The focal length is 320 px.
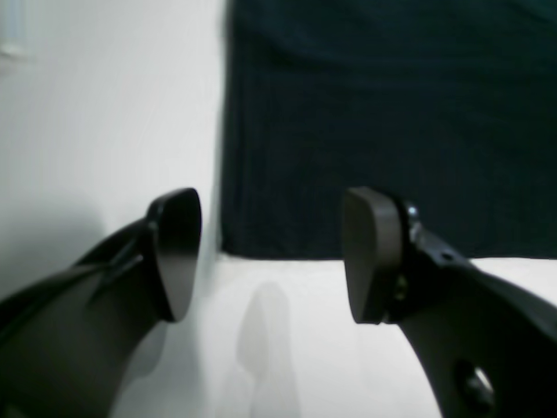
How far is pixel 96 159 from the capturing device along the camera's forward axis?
0.195 meters

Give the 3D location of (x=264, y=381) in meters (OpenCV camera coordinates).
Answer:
(-0.007, 0.086, 0.157)

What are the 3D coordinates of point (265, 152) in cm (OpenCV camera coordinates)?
(-0.8, -3.5, 19.6)

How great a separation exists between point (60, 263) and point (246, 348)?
11.5 centimetres

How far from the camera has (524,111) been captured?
206 mm

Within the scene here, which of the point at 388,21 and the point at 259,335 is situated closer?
the point at 259,335

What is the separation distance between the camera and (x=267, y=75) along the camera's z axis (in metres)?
0.213

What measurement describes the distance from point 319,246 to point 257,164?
0.203ft

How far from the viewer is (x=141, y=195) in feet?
0.615

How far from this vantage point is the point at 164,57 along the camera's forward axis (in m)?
0.218

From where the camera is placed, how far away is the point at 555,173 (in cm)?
19.4

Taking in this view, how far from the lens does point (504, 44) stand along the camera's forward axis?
21.7cm

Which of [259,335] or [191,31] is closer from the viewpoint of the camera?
[259,335]

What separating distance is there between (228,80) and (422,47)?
135 mm

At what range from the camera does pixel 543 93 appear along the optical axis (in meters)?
0.209

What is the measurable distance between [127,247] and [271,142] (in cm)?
13.5

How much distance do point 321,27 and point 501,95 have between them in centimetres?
13.1

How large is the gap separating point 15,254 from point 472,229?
264mm

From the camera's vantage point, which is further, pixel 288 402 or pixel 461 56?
pixel 461 56

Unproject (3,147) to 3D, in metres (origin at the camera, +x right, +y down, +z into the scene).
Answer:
(-0.177, -0.039, 0.199)

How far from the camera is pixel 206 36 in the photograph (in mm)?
223
